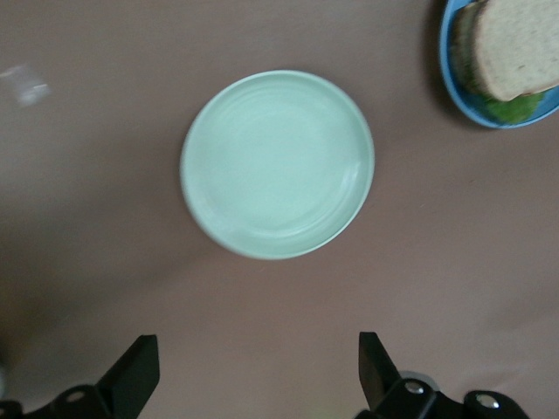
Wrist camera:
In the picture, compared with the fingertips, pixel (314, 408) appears lower.
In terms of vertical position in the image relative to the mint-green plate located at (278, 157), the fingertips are further down.
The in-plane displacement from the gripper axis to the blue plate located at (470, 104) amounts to 21 cm to the right and 16 cm up.
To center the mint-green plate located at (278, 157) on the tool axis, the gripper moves 1 cm to the right and 10 cm up.
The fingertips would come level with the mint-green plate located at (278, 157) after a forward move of 21 cm.
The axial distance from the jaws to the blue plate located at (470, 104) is 22 cm.
